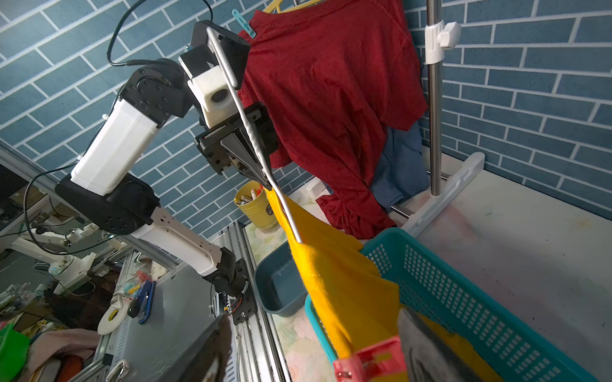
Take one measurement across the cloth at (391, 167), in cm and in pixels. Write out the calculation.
True size ≈ 13.9 cm
Endpoints: (375, 171), (422, 162)
Apparent size = √((422 − 375)² + (171 − 162)²) = 48 px
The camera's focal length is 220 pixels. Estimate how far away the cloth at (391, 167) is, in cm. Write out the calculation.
Depth = focal length × true size ÷ apparent size = 220 × 13.9 ÷ 48 = 63.7 cm
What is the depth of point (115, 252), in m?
1.078
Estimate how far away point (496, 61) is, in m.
0.458
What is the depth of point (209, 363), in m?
0.075
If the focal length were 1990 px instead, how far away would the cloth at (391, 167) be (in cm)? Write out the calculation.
Depth = focal length × true size ÷ apparent size = 1990 × 13.9 ÷ 48 = 576.3 cm
